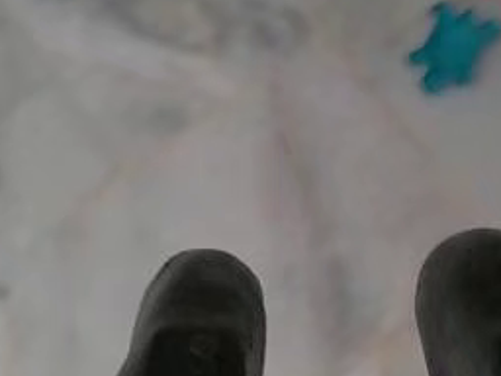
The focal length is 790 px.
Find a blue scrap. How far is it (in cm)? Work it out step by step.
Pixel: (456, 44)
Edges: (424, 39), (481, 65)
Size in pixels = √((481 - 424)² + (65 - 39)²) = 63 px
True size ≈ 6.2 cm
Distance from the camera = focal length · true size / size in pixels = 790 · 6.2 / 63 = 77.7 cm
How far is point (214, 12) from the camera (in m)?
0.857
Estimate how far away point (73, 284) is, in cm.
81.8
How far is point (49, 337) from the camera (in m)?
0.810
